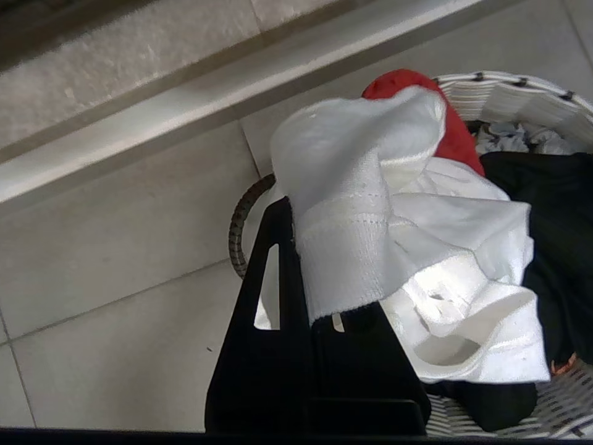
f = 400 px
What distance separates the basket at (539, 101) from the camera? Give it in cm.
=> 41.8 centimeters
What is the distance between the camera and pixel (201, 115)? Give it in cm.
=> 68.5 centimeters
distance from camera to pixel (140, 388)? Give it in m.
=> 0.750 meters
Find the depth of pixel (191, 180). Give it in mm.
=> 762 millimeters
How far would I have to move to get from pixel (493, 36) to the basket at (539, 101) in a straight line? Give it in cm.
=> 39.9 centimeters
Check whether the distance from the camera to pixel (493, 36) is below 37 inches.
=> yes
